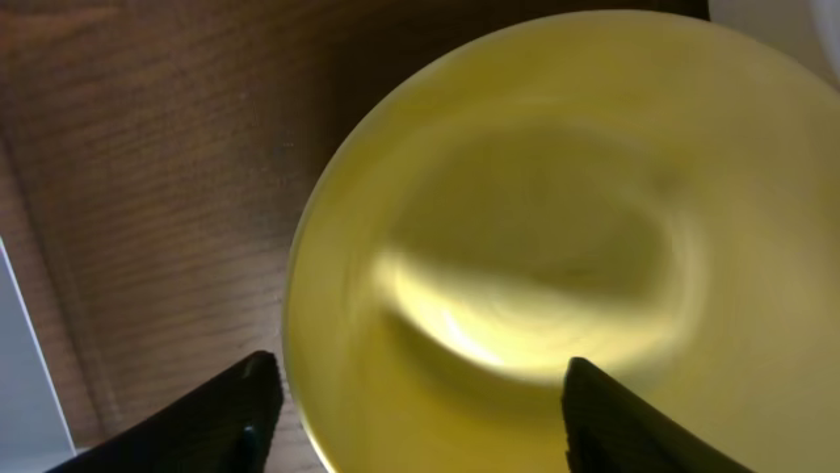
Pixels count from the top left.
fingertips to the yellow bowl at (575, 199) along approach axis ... 40 mm
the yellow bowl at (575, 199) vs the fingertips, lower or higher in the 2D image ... higher
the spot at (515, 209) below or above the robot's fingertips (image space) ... above
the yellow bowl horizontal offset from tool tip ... right 44 mm
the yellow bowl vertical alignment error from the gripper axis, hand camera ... up 31 mm
